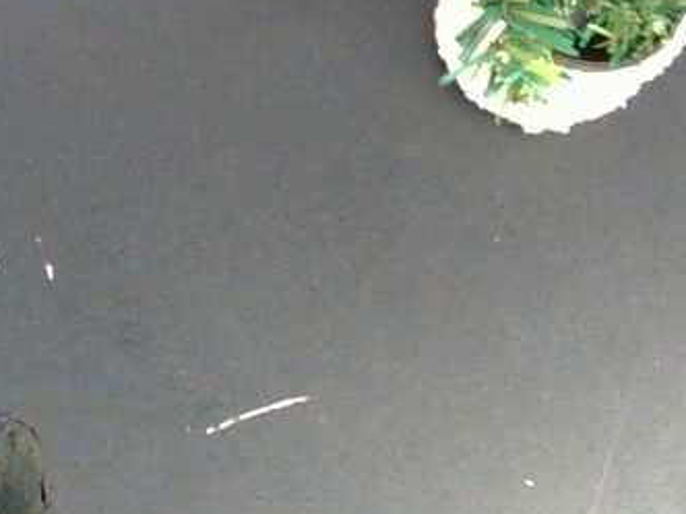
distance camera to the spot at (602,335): 35 cm
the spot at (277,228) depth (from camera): 35 cm
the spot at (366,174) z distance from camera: 36 cm
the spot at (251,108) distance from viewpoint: 36 cm
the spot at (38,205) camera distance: 35 cm
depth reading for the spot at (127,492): 33 cm
